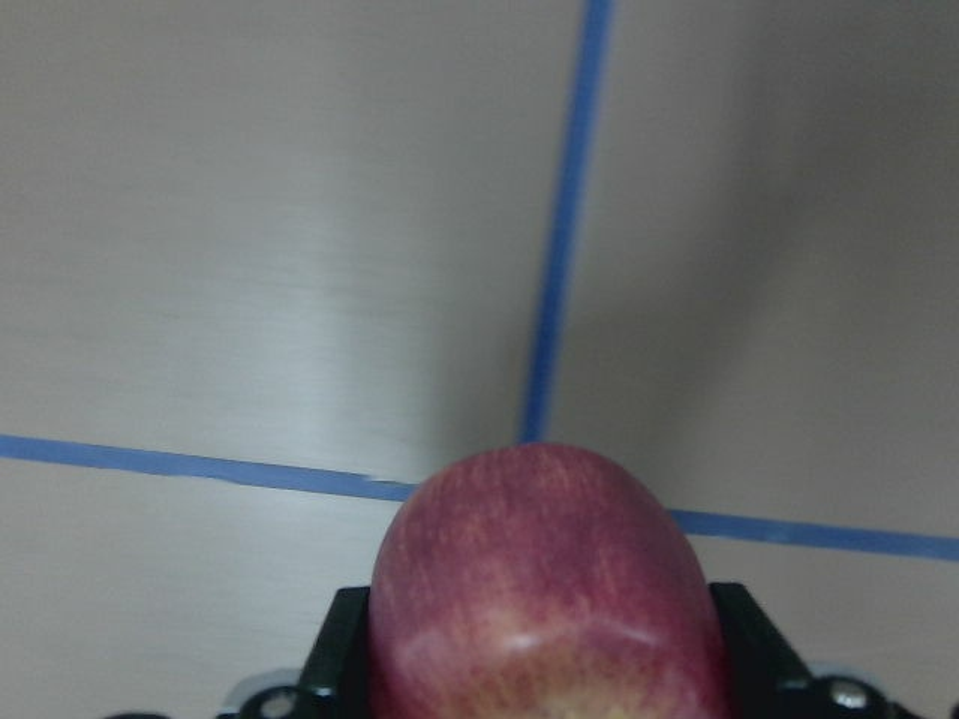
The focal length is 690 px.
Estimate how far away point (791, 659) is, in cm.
11.8
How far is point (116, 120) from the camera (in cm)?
25.9
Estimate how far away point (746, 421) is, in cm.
27.1
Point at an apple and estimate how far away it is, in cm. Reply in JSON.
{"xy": [537, 587], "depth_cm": 12.3}
